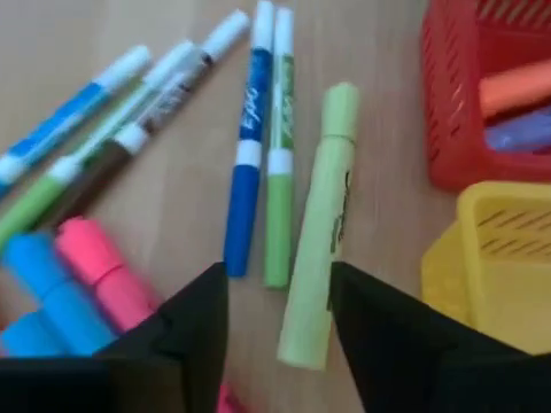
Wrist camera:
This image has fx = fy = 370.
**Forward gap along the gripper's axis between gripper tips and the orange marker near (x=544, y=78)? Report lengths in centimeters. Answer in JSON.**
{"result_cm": 7.6}

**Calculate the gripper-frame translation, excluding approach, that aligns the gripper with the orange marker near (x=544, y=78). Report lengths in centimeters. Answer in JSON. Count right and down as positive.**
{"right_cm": 12.3, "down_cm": -5.5}

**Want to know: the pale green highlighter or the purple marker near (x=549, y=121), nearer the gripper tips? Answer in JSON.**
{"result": "pale green highlighter"}

